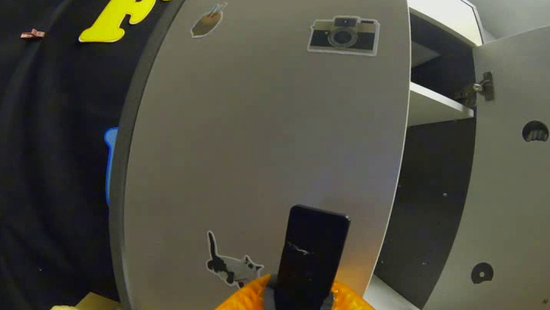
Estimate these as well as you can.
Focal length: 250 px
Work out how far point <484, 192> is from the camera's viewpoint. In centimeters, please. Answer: Roughly 10.9 centimeters.
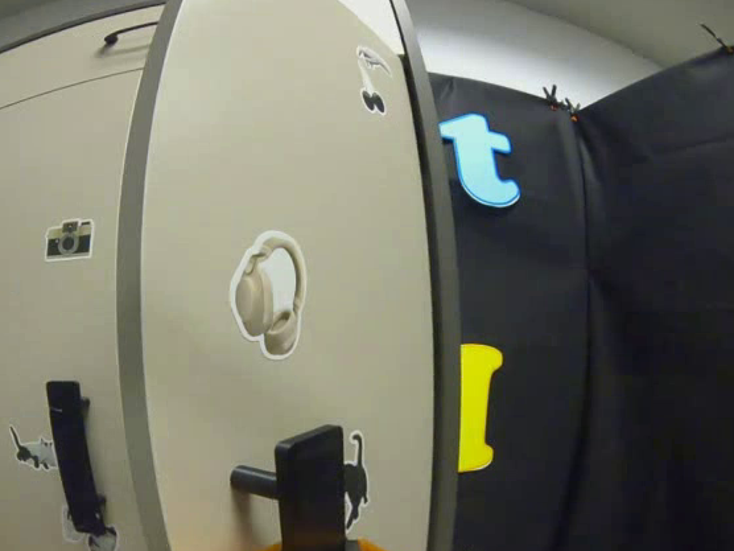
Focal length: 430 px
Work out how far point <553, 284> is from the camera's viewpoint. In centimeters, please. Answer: Roughly 79.1 centimeters.
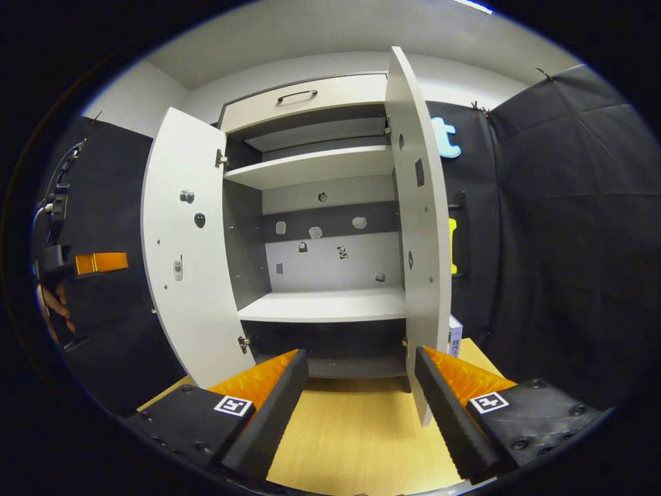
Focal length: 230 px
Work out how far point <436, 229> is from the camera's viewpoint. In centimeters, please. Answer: Roughly 21.2 centimeters.
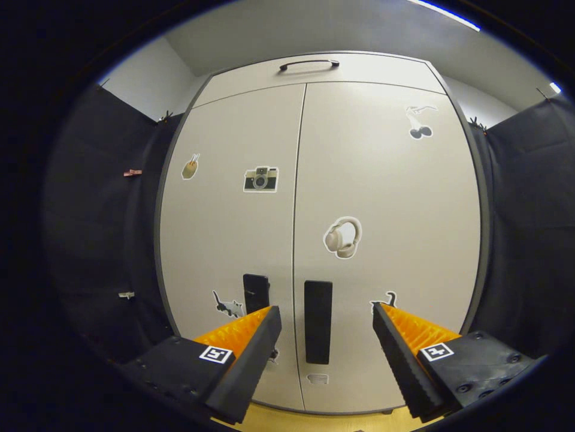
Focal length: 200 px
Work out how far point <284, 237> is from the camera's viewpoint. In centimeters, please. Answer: Roughly 22.7 centimeters.
